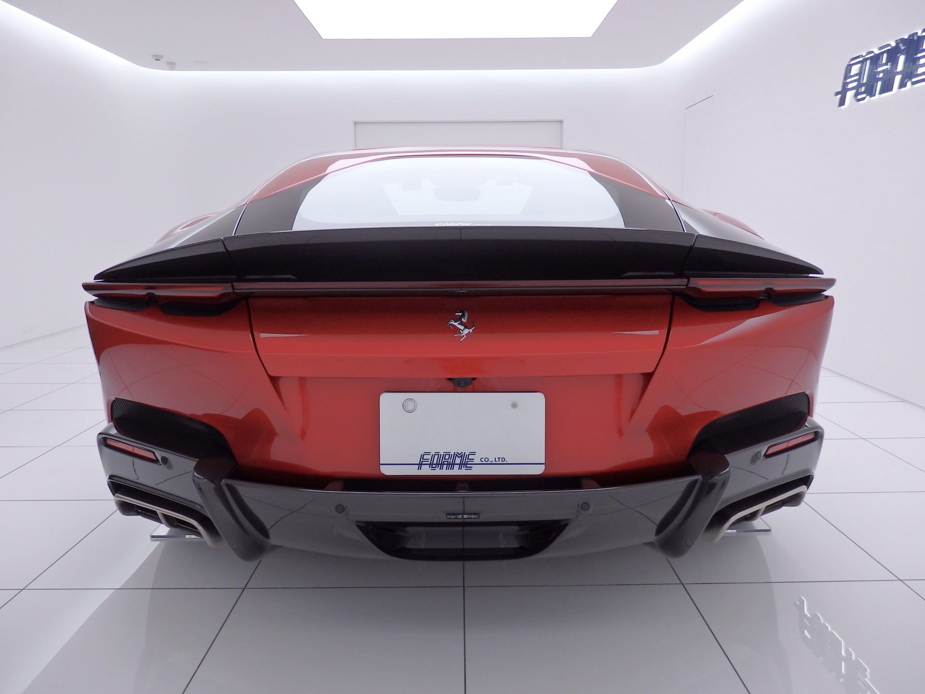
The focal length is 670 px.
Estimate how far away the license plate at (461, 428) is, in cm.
133.5
